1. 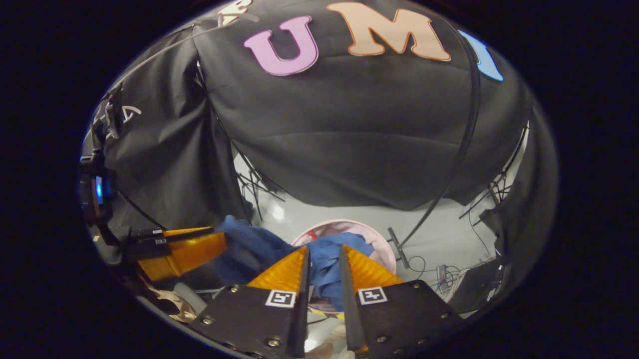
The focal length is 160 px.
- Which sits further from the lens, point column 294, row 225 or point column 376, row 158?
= point column 294, row 225
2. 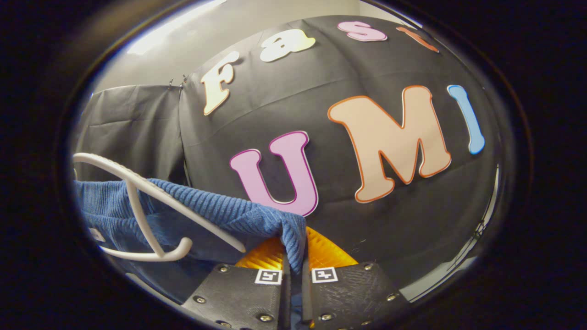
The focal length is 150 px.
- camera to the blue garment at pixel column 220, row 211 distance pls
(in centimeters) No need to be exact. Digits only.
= 10
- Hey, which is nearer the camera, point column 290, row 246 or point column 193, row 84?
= point column 290, row 246
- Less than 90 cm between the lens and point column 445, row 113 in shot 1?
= Yes.
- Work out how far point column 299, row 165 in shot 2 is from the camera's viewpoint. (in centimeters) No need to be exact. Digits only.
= 40
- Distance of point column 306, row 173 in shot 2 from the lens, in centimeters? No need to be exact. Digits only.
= 40
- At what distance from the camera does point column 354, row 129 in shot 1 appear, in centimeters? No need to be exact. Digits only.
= 56
